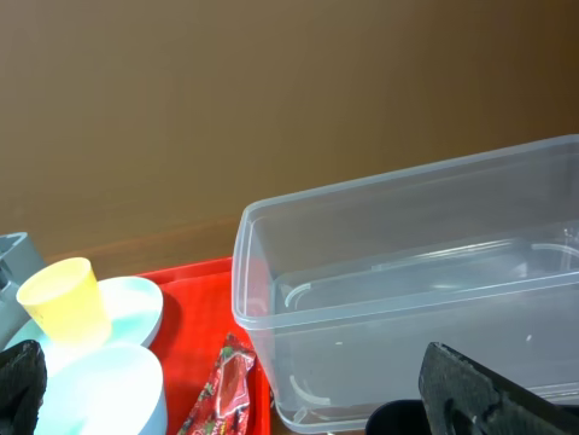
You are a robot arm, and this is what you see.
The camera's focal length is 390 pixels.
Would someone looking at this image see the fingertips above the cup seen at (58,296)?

No

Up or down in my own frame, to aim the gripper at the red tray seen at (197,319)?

Down

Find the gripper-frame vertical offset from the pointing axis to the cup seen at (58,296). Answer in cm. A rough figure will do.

Down 15 centimetres

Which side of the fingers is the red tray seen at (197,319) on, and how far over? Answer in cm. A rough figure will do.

Left 4 centimetres

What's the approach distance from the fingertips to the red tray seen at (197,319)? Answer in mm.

263 millimetres

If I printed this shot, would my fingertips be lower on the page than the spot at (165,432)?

No

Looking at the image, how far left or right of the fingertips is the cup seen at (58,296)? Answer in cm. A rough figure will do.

Left 16 centimetres

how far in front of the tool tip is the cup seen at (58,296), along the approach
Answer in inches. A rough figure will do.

9 inches

